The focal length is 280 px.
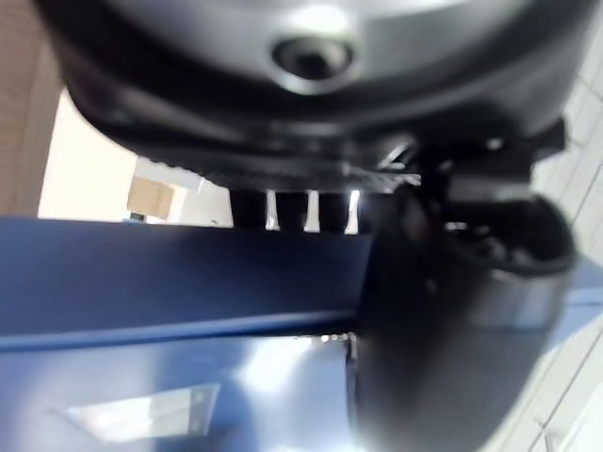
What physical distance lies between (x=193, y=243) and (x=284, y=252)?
23mm

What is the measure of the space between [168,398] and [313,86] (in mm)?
77

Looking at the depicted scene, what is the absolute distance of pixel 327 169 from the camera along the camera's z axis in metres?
0.059

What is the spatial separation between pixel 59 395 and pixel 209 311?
0.035 m

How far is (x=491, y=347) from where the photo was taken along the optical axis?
0.044 metres

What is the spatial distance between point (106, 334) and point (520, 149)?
0.080m

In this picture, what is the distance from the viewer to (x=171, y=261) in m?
0.064

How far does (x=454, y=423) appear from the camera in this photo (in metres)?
0.053

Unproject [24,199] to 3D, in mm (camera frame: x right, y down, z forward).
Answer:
(-206, -31, 198)

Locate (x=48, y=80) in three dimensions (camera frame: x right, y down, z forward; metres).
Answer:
(-0.189, -0.116, 0.195)

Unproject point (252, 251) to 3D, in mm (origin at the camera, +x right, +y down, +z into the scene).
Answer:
(-16, 2, 74)

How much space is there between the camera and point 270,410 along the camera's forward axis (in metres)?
0.089

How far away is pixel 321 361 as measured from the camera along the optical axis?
0.075 meters

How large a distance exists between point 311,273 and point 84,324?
47mm

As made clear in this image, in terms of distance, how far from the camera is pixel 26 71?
0.166 m

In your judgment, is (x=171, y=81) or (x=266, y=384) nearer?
(x=171, y=81)

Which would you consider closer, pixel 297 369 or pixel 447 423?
pixel 447 423

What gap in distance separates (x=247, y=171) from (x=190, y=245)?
0.96 inches

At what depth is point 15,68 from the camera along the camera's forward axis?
15.4 centimetres

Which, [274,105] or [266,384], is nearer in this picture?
[274,105]

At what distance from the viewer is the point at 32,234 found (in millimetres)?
62
